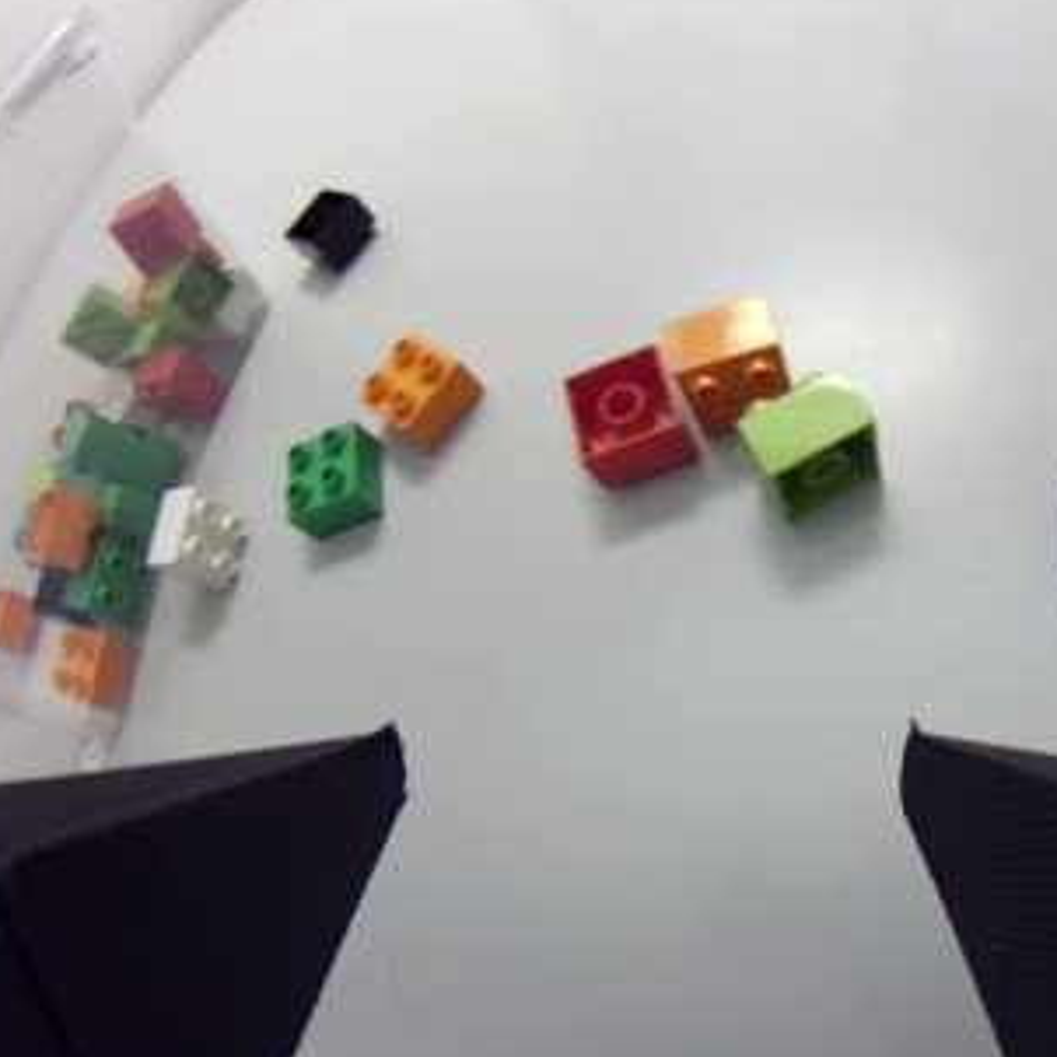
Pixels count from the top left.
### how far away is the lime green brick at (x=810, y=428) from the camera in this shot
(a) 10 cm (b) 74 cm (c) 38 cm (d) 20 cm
d

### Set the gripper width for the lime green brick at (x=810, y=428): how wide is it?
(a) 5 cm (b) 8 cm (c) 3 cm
c

